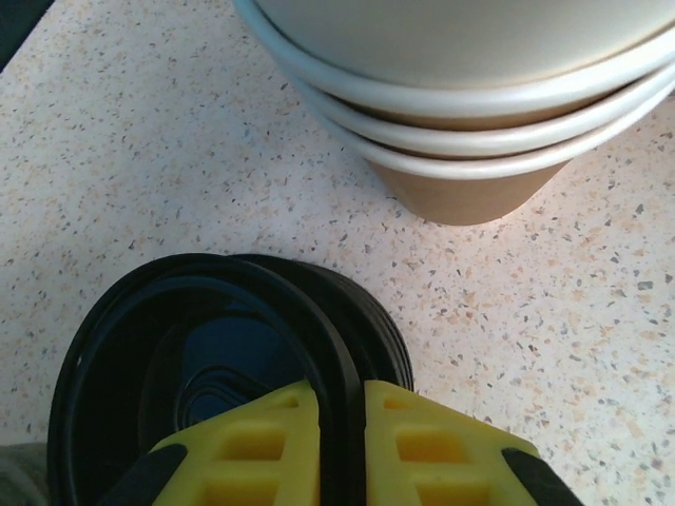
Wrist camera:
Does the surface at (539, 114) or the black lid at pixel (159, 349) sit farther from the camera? The black lid at pixel (159, 349)
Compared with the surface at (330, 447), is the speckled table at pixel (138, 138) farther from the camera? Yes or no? Yes
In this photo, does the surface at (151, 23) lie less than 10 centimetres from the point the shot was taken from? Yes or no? No
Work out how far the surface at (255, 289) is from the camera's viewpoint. Roughly 9 centimetres
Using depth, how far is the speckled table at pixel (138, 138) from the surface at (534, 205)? Roughly 20 centimetres
